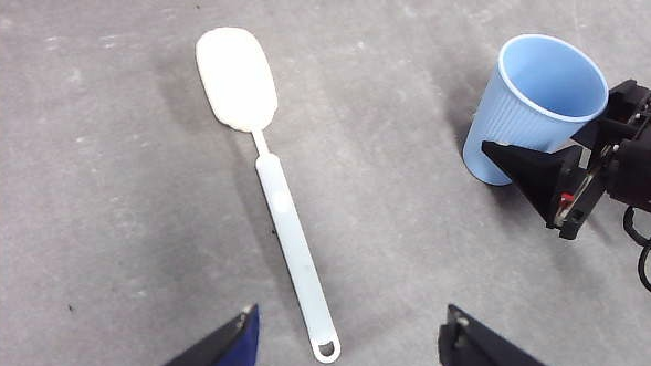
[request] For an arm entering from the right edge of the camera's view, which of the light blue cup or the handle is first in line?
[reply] the light blue cup
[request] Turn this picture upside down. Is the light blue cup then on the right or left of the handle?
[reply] left
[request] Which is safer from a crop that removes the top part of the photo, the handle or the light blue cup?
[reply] the handle
